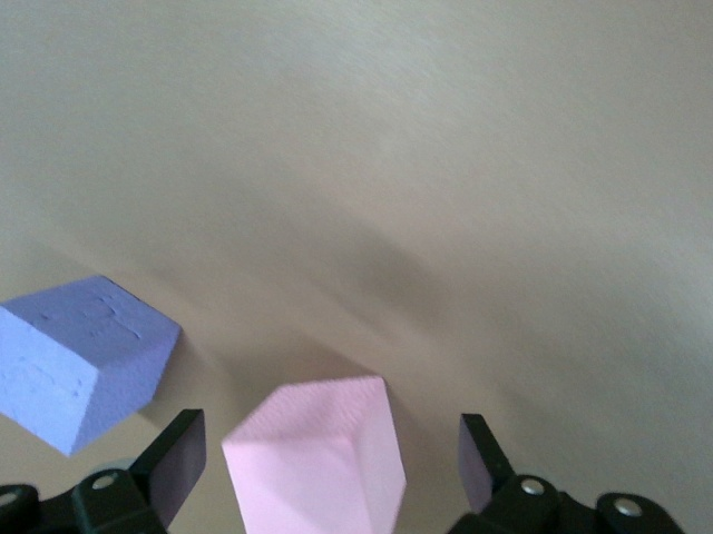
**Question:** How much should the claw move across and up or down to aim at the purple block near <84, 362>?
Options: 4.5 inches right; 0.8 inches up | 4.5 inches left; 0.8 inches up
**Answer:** 4.5 inches left; 0.8 inches up

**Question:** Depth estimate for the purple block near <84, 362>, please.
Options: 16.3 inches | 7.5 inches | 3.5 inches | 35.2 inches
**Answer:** 7.5 inches

